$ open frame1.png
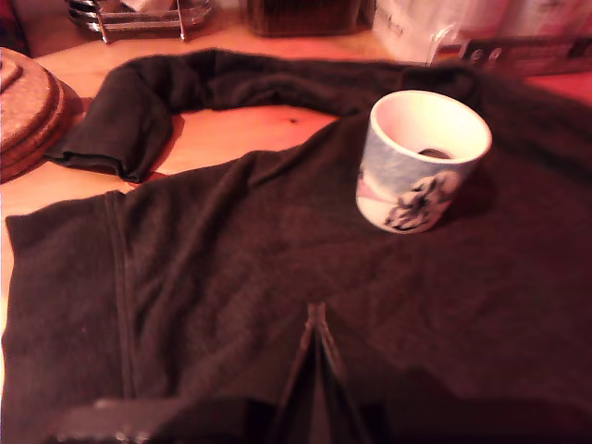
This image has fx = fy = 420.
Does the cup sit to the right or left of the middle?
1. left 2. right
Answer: 2.
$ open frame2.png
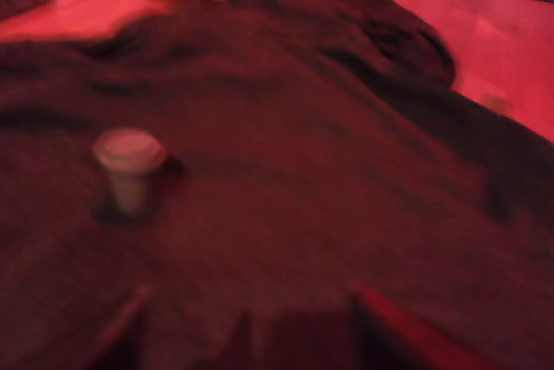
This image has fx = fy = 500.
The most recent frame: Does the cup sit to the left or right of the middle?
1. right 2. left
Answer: 2.
